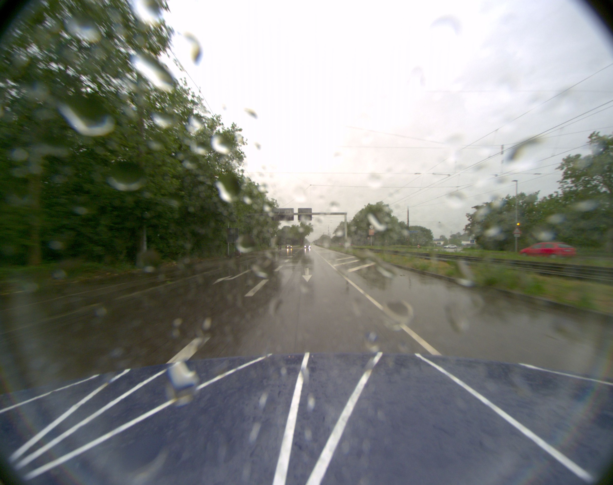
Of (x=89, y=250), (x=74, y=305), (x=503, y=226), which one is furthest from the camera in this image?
(x=503, y=226)

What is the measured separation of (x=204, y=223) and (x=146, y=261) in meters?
6.06

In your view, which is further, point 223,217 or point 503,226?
point 503,226

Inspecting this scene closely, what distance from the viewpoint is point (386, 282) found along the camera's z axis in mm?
8940

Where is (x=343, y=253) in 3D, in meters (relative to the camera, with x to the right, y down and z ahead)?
(5.11, 1.16, 30.69)

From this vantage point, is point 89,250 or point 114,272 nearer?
point 89,250

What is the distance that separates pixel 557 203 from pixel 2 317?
43.8 m

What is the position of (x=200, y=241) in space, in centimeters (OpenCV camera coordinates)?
(-959, -29, 1925)

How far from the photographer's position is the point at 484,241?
155 feet

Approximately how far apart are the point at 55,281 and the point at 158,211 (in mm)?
5141

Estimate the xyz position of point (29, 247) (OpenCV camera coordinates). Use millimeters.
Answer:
(-9171, 82, 7092)

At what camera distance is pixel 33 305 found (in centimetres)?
588

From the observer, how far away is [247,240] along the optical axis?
34.2 m

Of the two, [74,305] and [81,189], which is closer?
[74,305]

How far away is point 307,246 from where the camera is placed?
72.3m

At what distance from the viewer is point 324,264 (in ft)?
53.8

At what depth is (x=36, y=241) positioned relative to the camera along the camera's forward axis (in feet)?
25.8

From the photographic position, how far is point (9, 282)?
682 cm

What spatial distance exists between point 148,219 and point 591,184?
40.8 m

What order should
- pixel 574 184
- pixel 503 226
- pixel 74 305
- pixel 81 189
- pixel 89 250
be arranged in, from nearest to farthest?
pixel 74 305 < pixel 89 250 < pixel 81 189 < pixel 574 184 < pixel 503 226

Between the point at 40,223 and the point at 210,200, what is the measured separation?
921cm

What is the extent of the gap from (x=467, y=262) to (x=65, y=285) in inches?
856

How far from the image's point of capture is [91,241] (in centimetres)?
932
